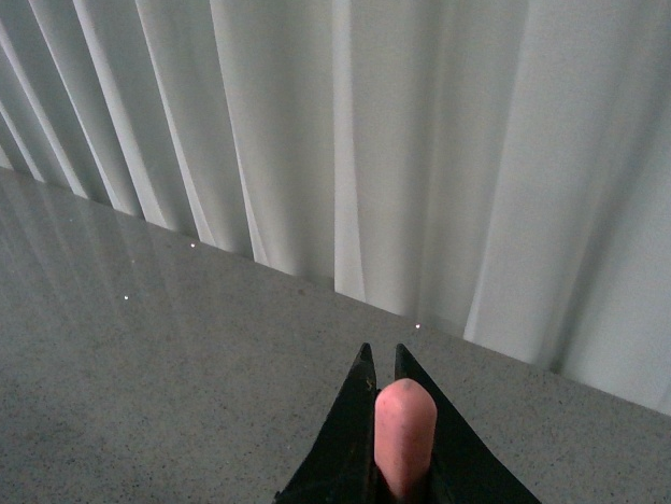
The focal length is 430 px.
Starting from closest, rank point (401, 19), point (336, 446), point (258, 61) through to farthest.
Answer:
1. point (336, 446)
2. point (401, 19)
3. point (258, 61)

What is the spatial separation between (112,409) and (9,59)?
711 mm

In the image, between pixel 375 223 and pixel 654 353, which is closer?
pixel 654 353

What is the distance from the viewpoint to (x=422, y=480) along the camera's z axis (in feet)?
0.22

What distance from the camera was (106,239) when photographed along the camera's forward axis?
2.601 feet

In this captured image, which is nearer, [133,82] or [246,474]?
[246,474]

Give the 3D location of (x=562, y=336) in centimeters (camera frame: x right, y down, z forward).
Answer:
(26.4, 9.8, 49.2)

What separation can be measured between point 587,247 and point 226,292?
1.534ft

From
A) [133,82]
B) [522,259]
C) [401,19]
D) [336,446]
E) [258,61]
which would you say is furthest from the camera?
[133,82]

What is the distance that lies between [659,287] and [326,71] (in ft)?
1.27

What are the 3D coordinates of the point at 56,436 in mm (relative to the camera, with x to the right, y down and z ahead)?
(-293, 194, 442)

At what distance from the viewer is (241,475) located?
0.39 metres

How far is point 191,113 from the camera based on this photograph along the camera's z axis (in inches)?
23.31

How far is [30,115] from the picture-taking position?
88.3 centimetres

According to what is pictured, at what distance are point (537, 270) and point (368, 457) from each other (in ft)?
1.38

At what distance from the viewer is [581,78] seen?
0.33 meters

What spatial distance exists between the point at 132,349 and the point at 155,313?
0.07 m

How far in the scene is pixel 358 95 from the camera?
0.43 meters

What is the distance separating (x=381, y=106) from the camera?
0.43 metres

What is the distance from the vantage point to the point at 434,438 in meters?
0.07

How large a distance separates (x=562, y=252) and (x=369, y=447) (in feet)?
1.38

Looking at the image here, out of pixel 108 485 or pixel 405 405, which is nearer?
pixel 405 405

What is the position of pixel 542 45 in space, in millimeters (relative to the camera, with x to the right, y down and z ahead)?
(157, -156, 324)
